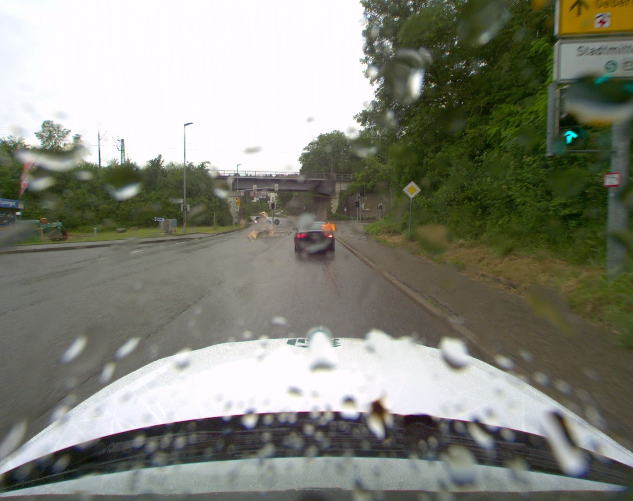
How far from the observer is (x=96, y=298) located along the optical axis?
6265 millimetres

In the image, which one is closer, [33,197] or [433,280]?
[433,280]

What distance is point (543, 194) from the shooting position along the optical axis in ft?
24.7

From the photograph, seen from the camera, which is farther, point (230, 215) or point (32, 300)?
point (230, 215)

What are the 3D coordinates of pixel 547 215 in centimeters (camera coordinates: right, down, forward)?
(499, -78, 707)

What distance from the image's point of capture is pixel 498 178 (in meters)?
9.56

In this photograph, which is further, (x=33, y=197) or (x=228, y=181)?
(x=228, y=181)

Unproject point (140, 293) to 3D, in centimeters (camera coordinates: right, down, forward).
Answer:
(-369, 86, 675)

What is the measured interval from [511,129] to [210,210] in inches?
1672

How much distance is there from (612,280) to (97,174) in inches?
2333

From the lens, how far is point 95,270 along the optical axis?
1002 centimetres

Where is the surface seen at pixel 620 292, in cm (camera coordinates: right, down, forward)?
(398, 52, 441)

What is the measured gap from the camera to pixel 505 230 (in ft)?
28.9

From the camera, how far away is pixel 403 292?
6.43m

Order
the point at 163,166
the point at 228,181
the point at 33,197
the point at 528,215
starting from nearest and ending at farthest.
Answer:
the point at 528,215, the point at 33,197, the point at 163,166, the point at 228,181

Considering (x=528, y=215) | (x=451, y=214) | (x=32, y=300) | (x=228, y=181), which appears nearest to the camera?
(x=32, y=300)

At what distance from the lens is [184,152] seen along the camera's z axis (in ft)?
91.9

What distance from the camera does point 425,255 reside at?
11982 mm

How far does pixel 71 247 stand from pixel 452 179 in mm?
19825

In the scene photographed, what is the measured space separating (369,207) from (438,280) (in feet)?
178

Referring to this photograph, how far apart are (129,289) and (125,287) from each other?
31cm

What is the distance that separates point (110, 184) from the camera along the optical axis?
41.7m

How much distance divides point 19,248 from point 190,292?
16.0m
